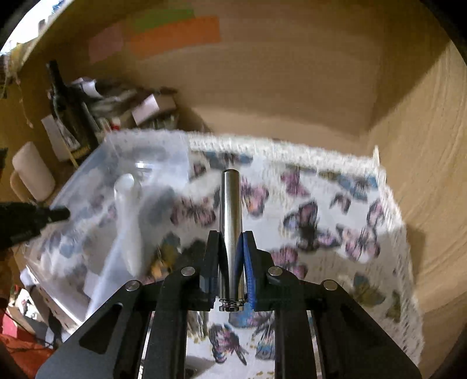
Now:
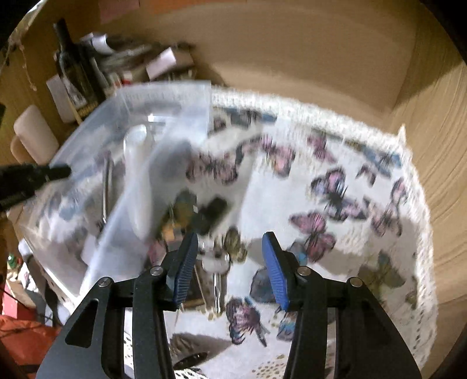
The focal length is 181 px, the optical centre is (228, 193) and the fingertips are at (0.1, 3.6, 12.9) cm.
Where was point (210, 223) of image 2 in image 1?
[192, 262]
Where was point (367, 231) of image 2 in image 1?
[341, 257]
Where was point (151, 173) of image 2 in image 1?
[140, 217]
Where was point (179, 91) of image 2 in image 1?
[163, 138]
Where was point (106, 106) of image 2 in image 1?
[98, 152]
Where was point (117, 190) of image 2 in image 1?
[111, 232]
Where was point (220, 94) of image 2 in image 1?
[200, 140]
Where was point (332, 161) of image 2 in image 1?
[305, 195]
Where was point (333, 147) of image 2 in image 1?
[306, 181]
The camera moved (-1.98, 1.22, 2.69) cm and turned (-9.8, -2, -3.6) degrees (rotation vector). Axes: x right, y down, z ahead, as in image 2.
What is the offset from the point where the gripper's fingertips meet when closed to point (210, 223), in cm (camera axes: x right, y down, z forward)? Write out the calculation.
Same point in image 1: (192, 262)
Lens distortion: too large to triangulate
Estimated depth ≈ 17.5 cm
Right of the camera = (x - centre x) · depth / focal length = (210 - 228) · 17.5 / 181 = -1.7 cm
Down from the camera = (y - centre y) · depth / focal length = (223 - 193) · 17.5 / 181 = 2.9 cm
From the fingertips = (right, down, depth) - fingertips = (-1.7, 2.9, 17.5) - (0.1, 3.6, 12.9) = (-1.8, -0.7, 4.6) cm
Between the fingers? no
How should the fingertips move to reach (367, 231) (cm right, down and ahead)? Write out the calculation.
Same point in image 1: (341, 257)
Lens distortion: too large to triangulate
Estimated depth ≈ 15.8 cm
Right of the camera ≈ 15.9 cm
Down from the camera ≈ 4.4 cm
From the fingertips = (right, down, depth) - fingertips = (15.9, 4.4, 15.8) - (0.1, 3.6, 12.9) = (15.8, 0.8, 2.9) cm
Between the fingers? no
